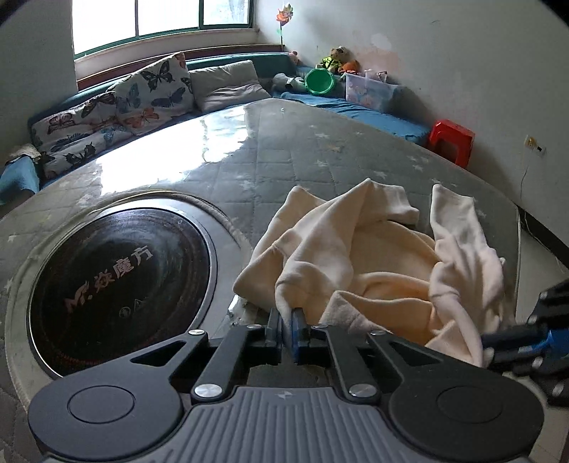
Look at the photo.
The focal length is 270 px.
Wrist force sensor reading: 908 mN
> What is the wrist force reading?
The wrist force sensor reads 908 mN.
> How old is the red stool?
I can't tell the stool's age from a photo.
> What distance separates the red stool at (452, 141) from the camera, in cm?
~137 centimetres.
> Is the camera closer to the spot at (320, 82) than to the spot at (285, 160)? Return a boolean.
False
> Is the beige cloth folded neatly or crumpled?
Crumpled
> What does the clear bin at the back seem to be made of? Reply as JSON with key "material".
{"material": "plastic"}
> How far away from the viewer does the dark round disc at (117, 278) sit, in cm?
~23 centimetres.
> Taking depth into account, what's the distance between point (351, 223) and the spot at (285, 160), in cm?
~20 centimetres.
